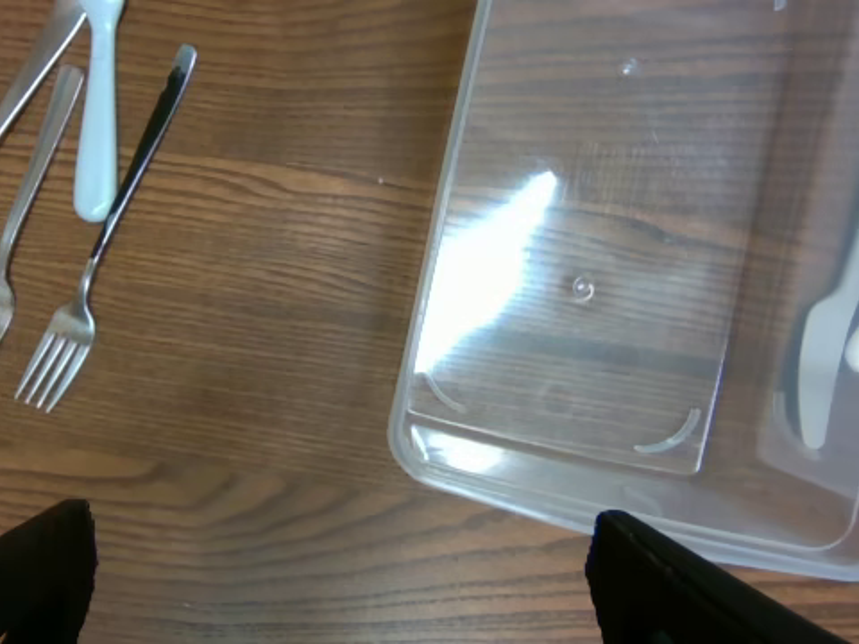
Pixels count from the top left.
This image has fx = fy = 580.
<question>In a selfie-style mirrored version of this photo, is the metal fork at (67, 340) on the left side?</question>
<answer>no</answer>
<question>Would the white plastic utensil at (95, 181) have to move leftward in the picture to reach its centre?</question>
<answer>no</answer>
